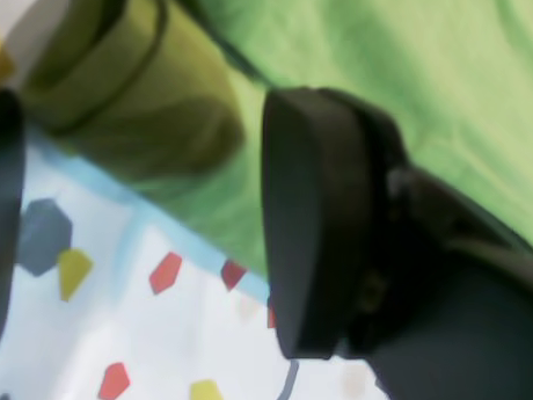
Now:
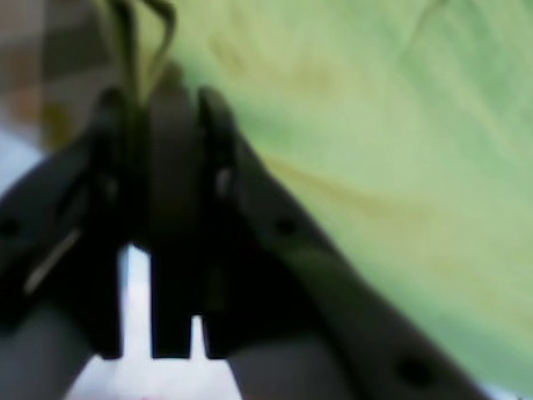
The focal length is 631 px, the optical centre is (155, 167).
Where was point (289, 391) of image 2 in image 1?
on the gripper
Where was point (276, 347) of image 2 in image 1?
on the gripper
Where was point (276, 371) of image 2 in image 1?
on the gripper
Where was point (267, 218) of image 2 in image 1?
on the gripper
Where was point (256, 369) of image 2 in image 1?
on the gripper
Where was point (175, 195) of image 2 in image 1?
moved
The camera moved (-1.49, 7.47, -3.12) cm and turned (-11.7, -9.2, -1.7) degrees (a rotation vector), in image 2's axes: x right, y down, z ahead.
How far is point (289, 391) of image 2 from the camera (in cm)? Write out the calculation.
In image 1: it moves with the camera, so can't triangulate
Estimated depth: about 8.0 cm
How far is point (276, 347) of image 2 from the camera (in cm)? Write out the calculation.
In image 1: it moves with the camera, so can't triangulate
Estimated depth: about 8.2 cm
